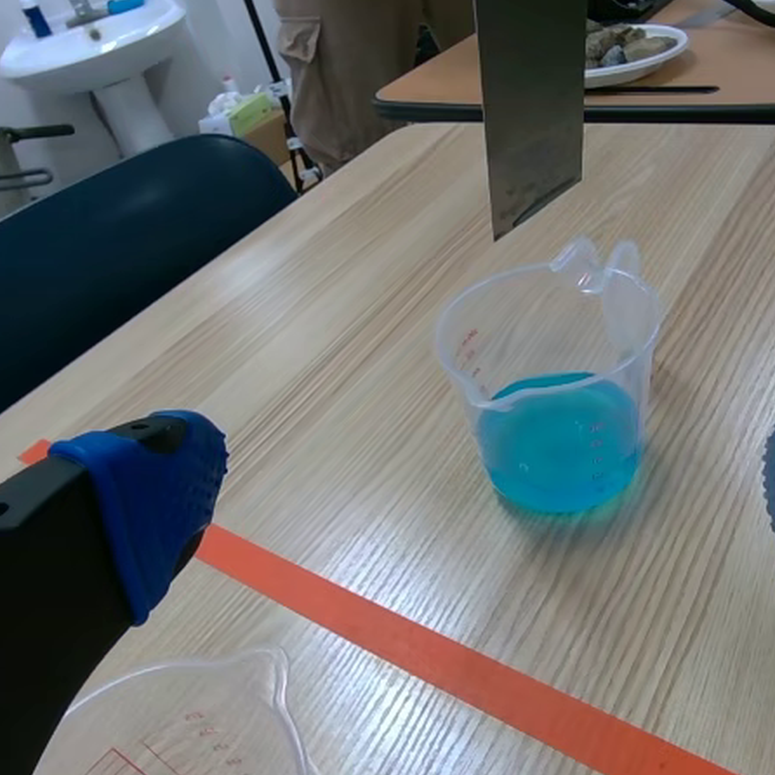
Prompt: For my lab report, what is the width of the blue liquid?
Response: 6.6 centimeters, roughly.

